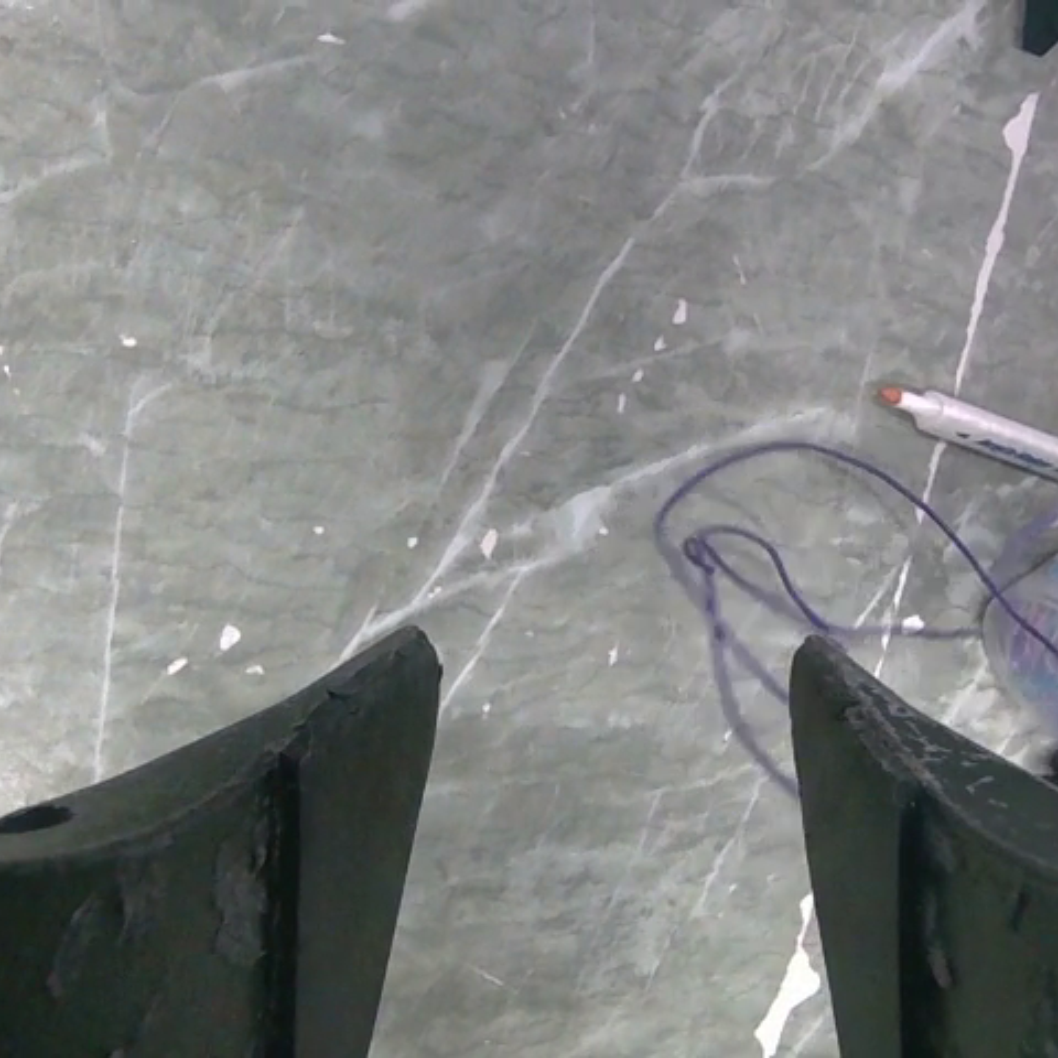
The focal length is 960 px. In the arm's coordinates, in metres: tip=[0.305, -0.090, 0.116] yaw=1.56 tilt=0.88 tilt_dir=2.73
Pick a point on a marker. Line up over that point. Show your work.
Marker: at (953, 419)
Spot straight below the gripper: (447, 562)
Offset right in the picture ≈ 0.155 m
Offset up in the picture ≈ 0.040 m
Picture right, in the arm's axes = (cos(yaw), sin(yaw)) = (cos(1.56), sin(1.56)) = (0.011, 1.000)
Picture up, in the arm's axes = (-sin(yaw), cos(yaw)) = (-1.000, 0.011)
Move = offset right × picture right + offset up × picture up = 0.155 × (0.011, 1.000) + 0.040 × (-1.000, 0.011) = (-0.038, 0.155) m
New position = tip + move = (0.305, -0.090) + (-0.038, 0.155) = (0.267, 0.065) m
Distance to move = √((-0.038)² + 0.155²) = 0.160 m
Lined up to begin with (within 0.02 m)? 0.160 ≥ 0.02, so no
